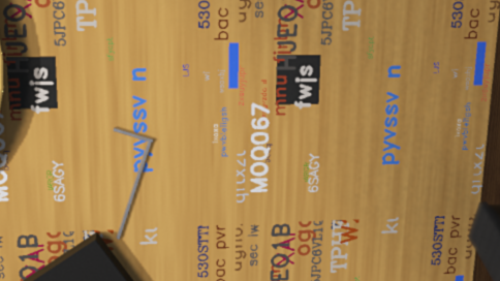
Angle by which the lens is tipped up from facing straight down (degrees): 18
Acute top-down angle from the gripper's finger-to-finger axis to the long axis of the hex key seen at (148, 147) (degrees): 71
